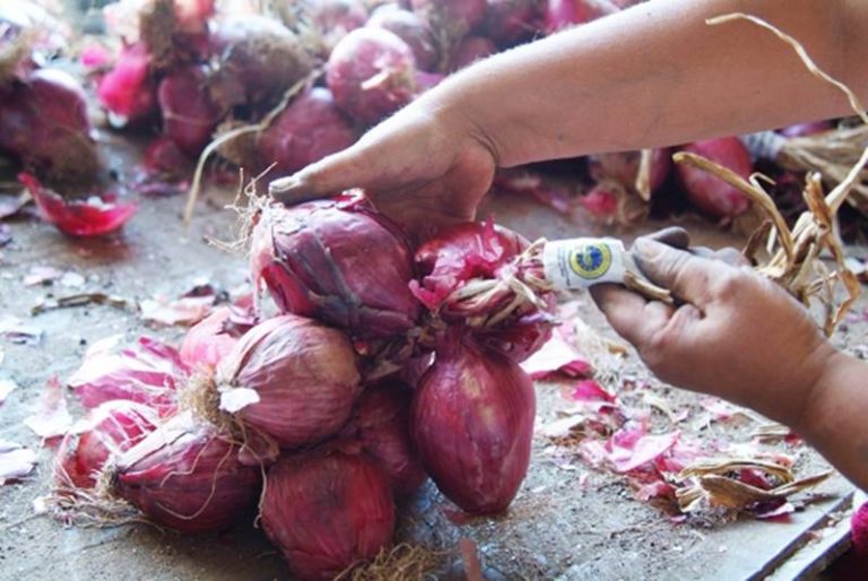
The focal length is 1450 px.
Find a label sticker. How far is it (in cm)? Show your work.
Position in the image: (583, 262)
Endpoints: (543, 265), (625, 260)
Size in pixels = sqrt((625 - 543)^2 + (265 - 260)^2) = 82 px
Real size: about 4.5 cm
Depth = focal length * real size / size in pixels = 1450 * 4.5 / 82 = 79.6 cm
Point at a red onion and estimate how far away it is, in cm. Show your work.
Position in the image: (475, 425)
Endpoints: (457, 337), (484, 511)
Size in pixels = sqrt((484 - 457)^2 + (511 - 337)^2) = 176 px
Real size: about 10.0 cm
Depth = focal length * real size / size in pixels = 1450 * 10.0 / 176 = 82.4 cm
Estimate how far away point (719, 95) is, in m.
0.910
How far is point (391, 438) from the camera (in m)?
0.852
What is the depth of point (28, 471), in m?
0.928
